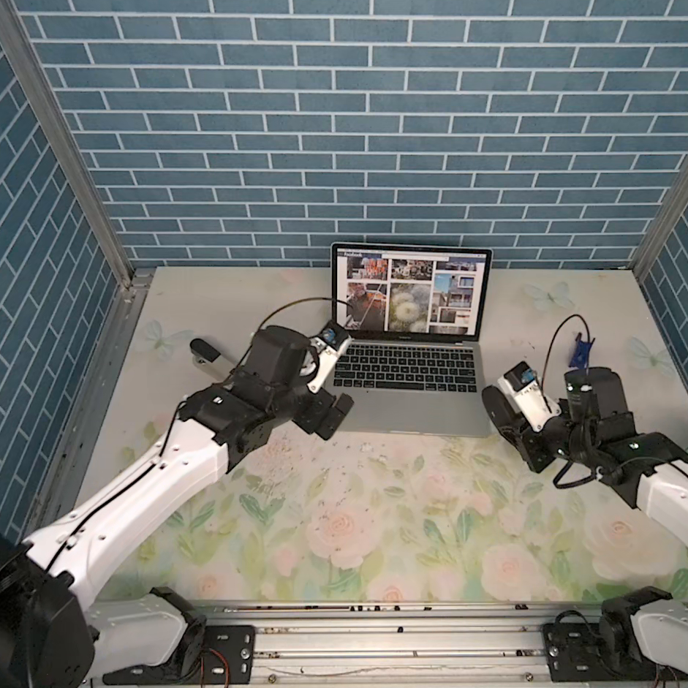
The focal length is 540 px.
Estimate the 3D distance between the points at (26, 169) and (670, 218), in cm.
124.7
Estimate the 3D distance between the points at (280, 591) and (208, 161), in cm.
77.6
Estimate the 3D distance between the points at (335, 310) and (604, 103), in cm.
61.7
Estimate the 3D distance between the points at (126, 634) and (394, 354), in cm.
67.0
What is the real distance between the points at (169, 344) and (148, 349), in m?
0.044
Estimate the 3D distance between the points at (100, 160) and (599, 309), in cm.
108.1
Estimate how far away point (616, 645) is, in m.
0.667
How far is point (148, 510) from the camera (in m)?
0.472
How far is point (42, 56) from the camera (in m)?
0.892
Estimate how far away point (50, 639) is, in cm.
38.5
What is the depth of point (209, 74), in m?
0.915
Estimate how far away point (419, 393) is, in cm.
102.4
